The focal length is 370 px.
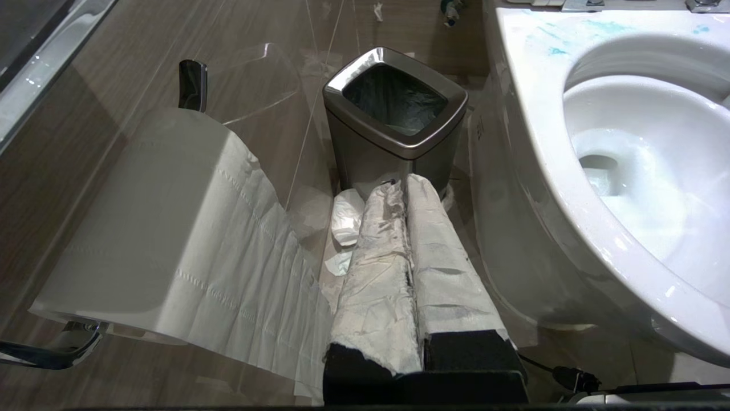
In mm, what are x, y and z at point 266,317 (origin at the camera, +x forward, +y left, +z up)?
(247, 66, -72)

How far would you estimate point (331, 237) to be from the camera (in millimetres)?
808

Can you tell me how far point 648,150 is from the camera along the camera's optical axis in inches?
22.65

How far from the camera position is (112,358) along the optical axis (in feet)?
0.83

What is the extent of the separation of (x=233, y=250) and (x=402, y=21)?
923mm

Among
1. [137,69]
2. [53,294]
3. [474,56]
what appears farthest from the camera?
[474,56]

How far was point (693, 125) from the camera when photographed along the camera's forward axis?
1.737 feet

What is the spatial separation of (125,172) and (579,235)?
14.65 inches

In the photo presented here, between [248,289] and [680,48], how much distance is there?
624 millimetres

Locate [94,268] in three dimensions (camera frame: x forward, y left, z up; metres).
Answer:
(0.152, 0.111, -0.025)

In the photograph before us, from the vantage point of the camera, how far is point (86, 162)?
216 millimetres

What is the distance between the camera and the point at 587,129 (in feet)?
1.94

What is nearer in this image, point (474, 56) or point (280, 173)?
point (280, 173)

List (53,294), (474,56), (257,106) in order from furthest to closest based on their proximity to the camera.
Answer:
(474,56), (257,106), (53,294)

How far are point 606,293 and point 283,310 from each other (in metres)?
0.31

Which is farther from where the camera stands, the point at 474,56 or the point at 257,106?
the point at 474,56

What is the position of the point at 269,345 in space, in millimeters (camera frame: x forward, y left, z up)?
(254, 66, -93)

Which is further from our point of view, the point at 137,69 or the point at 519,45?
the point at 519,45

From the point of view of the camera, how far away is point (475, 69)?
1.05m

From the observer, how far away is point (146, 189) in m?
0.17

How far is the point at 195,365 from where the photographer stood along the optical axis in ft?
1.16

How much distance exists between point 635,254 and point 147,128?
0.41 metres

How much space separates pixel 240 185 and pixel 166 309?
75mm
